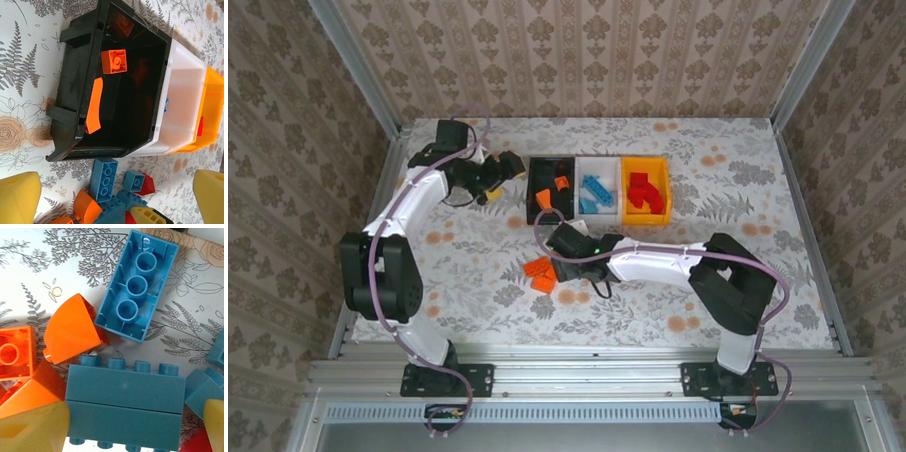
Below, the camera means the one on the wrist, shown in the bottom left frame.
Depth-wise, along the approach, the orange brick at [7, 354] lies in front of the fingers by 2.6 centimeters.
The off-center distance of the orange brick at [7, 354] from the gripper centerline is 7.8 centimeters left.
